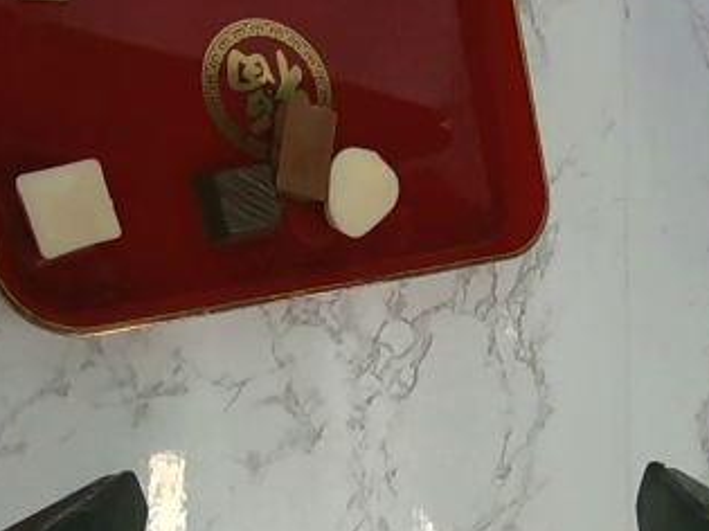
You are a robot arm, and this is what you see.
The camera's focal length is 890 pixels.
Which half of the frame is the worse place to drop a tool that must not touch the white square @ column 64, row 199, left or right?
Answer:
left
Suppose you trimmed away the right half of the picture. Would most of the white square remain?
Answer:
yes
